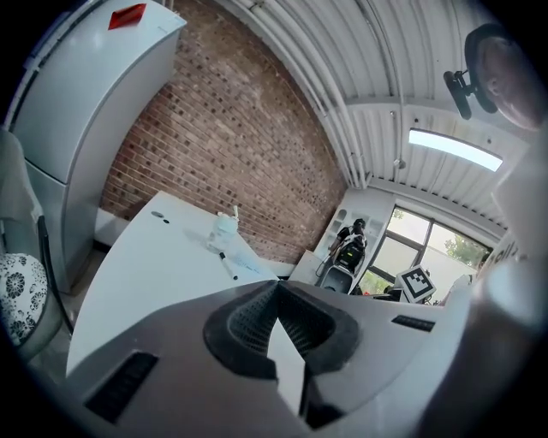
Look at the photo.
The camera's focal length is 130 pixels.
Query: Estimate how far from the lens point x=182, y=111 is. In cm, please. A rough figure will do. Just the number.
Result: 71
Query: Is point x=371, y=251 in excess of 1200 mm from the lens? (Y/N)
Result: Y
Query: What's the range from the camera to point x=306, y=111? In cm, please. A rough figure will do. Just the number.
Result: 141
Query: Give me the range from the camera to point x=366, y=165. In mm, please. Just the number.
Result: 2359
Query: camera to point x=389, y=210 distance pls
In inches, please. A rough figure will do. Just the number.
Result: 86
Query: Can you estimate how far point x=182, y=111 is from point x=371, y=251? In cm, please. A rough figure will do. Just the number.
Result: 320
